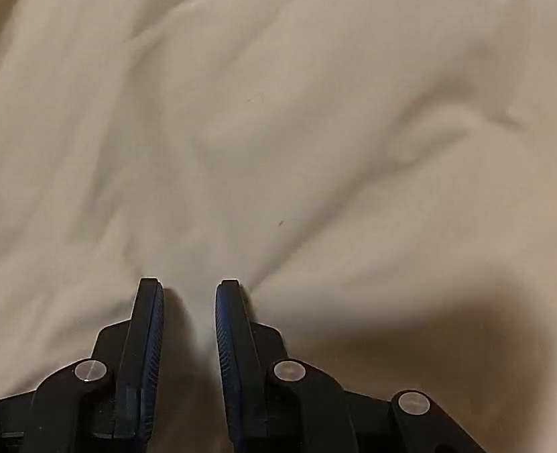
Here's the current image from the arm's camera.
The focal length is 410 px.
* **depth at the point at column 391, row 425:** 2.9 in.
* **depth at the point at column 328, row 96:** 5.3 in.
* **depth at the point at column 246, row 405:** 3.0 in.
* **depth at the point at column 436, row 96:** 5.3 in.
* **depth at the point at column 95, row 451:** 2.5 in.
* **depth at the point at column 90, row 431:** 2.5 in.
